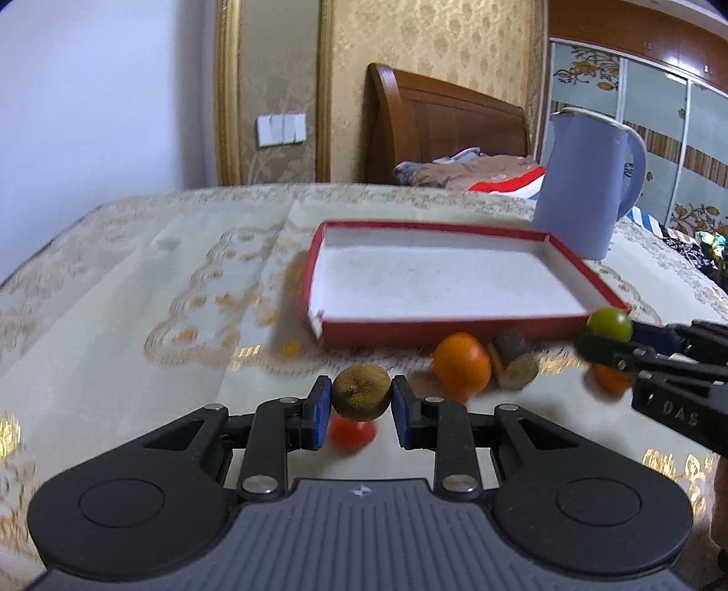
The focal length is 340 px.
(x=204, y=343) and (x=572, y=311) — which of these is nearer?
(x=204, y=343)

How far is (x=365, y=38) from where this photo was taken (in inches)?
40.28

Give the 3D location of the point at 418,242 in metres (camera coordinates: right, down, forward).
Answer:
(0.073, -0.075, 0.422)

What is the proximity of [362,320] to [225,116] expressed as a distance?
82.4 cm

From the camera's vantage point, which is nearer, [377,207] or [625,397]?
[625,397]

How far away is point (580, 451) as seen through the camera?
6.2cm

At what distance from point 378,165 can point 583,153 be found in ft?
3.148

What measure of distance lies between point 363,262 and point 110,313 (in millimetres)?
287

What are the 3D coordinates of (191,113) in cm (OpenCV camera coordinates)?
(-48.3, -54.0, 77.7)

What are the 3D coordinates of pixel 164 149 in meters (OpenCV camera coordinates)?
(-0.548, -0.427, 0.771)

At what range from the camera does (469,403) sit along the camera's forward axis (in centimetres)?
22.5

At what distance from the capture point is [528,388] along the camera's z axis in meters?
0.237

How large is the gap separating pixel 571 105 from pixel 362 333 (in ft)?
12.729

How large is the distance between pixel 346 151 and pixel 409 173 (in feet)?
0.829

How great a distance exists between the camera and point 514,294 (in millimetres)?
346

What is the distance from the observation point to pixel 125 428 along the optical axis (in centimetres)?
18.1

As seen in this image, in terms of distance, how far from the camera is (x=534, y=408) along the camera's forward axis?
219 millimetres

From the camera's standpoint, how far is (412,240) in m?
0.420

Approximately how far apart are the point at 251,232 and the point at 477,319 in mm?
339

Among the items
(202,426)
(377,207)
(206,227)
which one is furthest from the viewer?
(377,207)

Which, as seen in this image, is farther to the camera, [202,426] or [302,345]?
[302,345]

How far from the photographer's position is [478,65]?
63.71 inches

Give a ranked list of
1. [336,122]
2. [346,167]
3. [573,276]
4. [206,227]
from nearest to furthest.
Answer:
[573,276] < [206,227] < [336,122] < [346,167]
